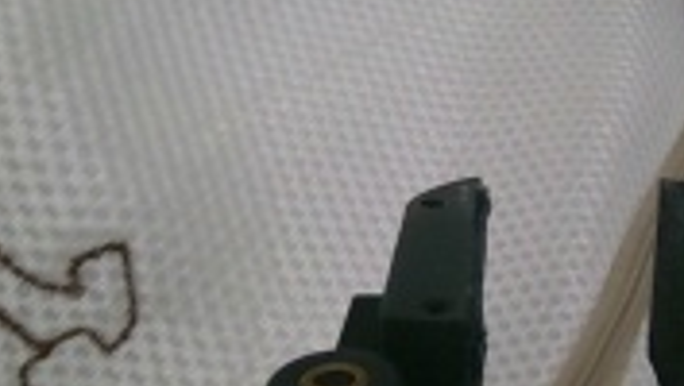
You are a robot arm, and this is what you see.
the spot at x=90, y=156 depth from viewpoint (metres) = 0.179
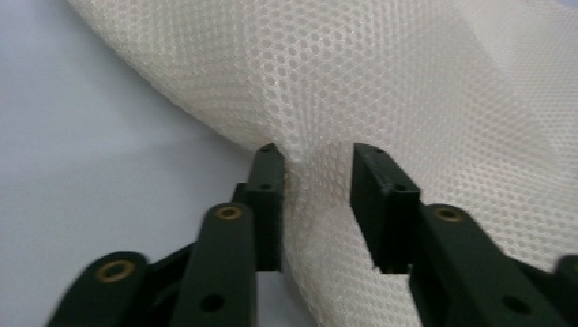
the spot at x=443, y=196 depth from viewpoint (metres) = 0.165
